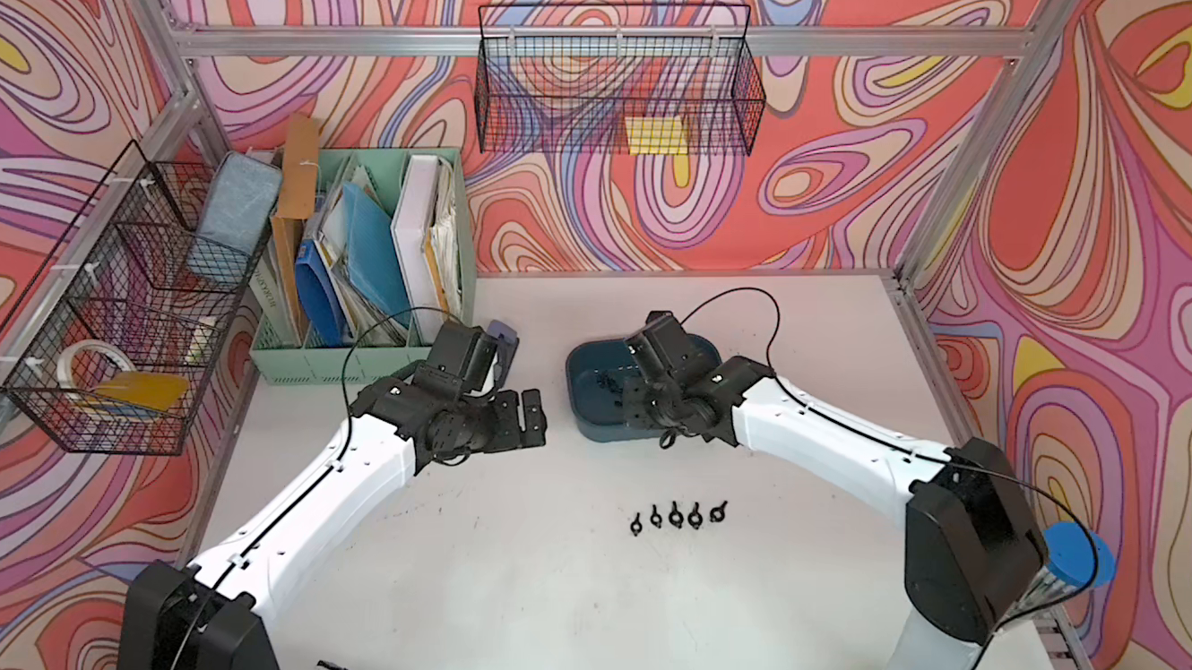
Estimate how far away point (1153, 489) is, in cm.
74.4
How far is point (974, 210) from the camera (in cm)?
107.6
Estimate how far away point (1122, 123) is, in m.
0.782
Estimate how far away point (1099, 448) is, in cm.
82.4
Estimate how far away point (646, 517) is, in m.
0.924
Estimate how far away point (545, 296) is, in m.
1.241
